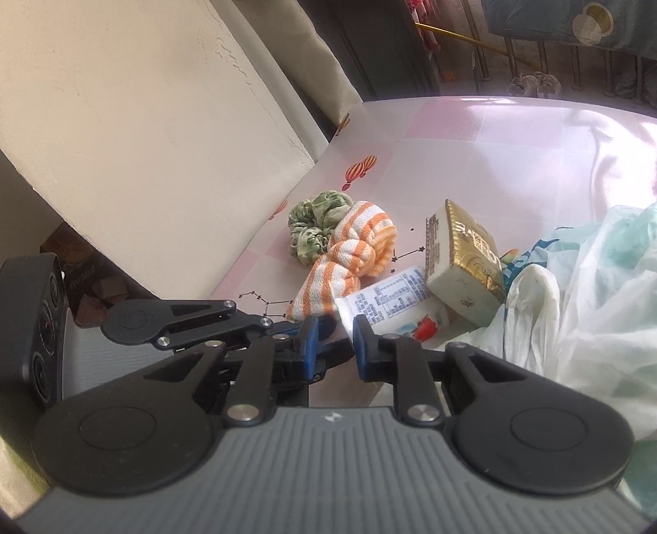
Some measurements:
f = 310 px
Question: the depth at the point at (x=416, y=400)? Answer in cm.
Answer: 6.1

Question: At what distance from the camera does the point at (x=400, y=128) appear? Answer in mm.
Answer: 384

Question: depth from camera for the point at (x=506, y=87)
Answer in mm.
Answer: 973

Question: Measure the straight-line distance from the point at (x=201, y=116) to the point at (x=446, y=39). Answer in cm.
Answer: 131.5

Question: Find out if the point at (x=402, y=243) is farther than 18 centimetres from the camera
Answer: yes

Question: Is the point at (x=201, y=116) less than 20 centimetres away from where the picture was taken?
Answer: no

